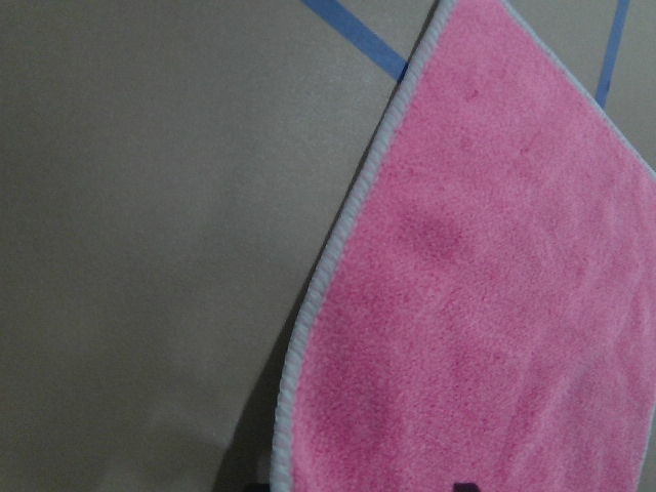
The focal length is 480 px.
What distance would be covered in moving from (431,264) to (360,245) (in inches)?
1.36

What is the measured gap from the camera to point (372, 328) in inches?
6.89

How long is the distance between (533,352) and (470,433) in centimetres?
5.1

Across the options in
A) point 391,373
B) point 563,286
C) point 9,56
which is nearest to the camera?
point 9,56

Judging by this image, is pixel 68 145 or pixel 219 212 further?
pixel 219 212

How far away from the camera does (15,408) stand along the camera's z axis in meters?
0.122

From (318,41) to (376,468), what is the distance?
15.6cm

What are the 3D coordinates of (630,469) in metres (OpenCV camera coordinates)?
(0.167, 0.122, 0.260)

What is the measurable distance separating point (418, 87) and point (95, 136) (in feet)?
0.401

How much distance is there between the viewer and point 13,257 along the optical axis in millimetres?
123

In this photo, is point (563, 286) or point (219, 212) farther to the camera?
point (563, 286)

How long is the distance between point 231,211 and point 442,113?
10.1 centimetres

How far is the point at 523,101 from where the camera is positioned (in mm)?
225

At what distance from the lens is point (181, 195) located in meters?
0.145

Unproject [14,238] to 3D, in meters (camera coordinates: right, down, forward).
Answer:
(-0.081, -0.003, 0.123)

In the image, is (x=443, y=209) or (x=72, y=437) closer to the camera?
(x=72, y=437)

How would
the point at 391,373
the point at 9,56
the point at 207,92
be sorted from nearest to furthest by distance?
the point at 9,56 < the point at 207,92 < the point at 391,373

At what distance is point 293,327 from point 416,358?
5.3 centimetres

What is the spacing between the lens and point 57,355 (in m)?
0.128

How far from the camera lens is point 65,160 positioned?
0.130 m

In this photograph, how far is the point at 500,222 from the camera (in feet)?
0.697

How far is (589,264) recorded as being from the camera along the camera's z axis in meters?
0.247

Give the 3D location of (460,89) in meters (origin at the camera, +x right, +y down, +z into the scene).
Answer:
(0.057, -0.068, 0.204)
